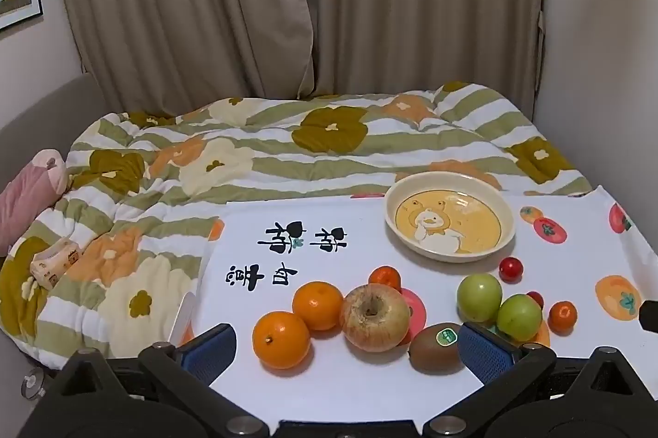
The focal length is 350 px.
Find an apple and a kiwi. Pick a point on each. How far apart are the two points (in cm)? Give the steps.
Apple: at (374, 316), depth: about 33.2 cm
Kiwi: at (437, 348), depth: about 32.2 cm
Offset in the image plane: about 6.9 cm
Depth offset = 33.2 - 32.2 = 1.0 cm
Straight-line distance = sqrt(offset in the image plane^2 + depth offset^2) = sqrt(6.9^2 + 1.0^2) = 7.0 cm
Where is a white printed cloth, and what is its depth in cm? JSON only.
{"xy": [332, 389], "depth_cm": 33.4}
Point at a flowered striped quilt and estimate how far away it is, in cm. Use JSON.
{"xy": [258, 149], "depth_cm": 104.9}
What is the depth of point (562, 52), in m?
1.03
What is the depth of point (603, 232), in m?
0.47
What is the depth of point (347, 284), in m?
0.43
